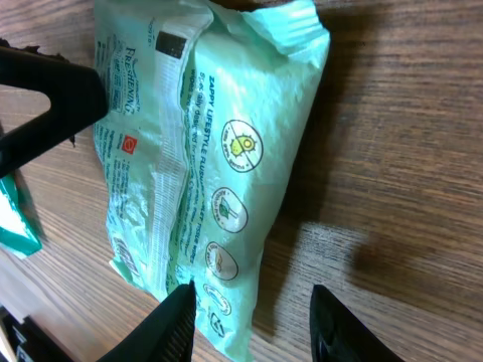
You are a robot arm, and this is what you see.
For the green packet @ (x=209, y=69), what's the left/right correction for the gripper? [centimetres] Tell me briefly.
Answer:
Maybe 1.0 centimeters to the left.
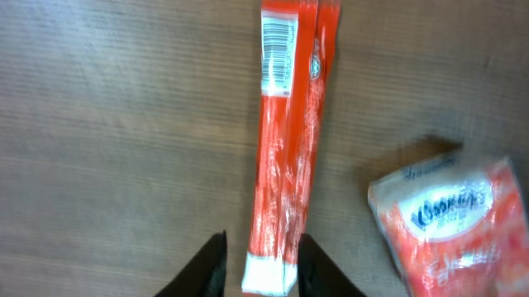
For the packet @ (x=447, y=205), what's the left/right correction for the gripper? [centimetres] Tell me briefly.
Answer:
Maybe 8.1 centimeters to the right.
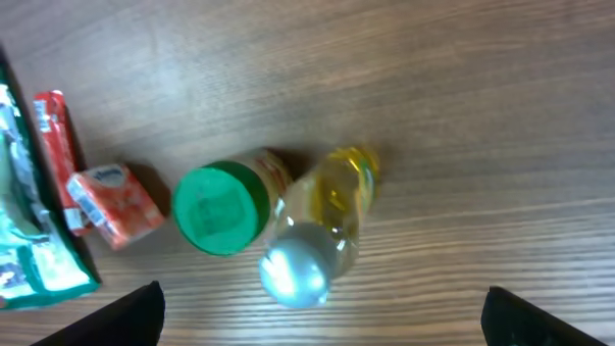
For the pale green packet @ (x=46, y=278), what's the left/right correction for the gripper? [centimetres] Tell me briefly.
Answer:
Maybe 33.0 centimeters to the left.
